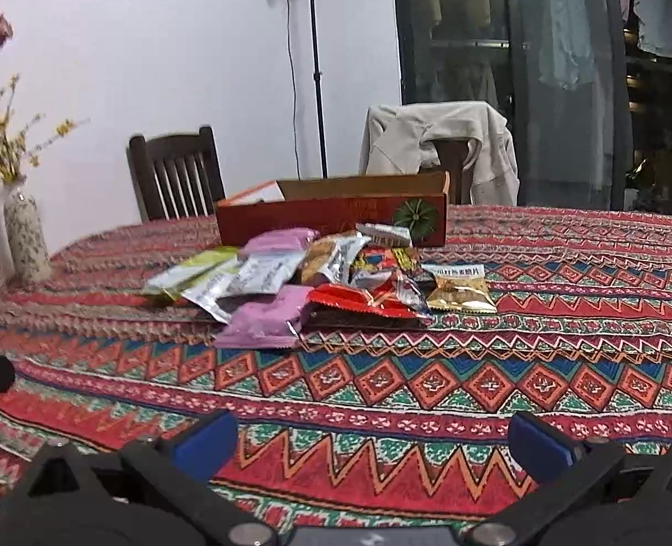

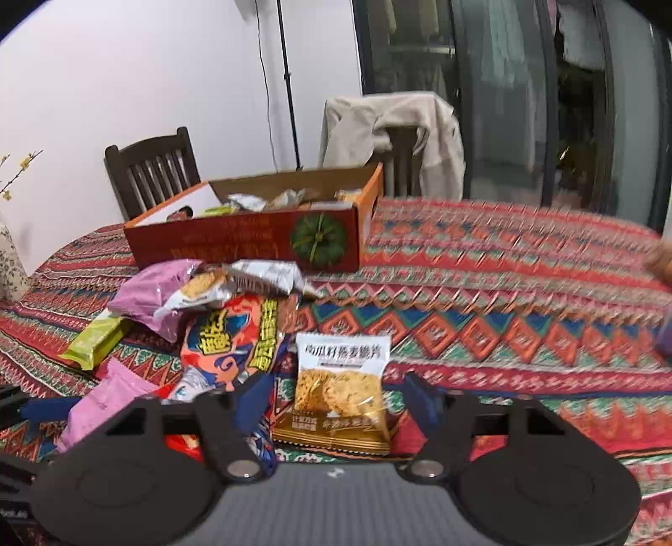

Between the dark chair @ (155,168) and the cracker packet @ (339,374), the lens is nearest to the cracker packet.
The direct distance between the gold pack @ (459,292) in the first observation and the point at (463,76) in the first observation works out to 1.968 metres.
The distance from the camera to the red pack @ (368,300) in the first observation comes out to 0.333 metres.
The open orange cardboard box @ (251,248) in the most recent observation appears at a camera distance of 0.320 metres.
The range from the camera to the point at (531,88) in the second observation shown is 1.266 metres.
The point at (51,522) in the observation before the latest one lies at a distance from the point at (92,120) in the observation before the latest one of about 1.077 metres.
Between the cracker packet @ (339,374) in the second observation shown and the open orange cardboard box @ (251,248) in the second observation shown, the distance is 0.194 metres.
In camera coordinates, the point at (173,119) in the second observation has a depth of 0.907 metres.
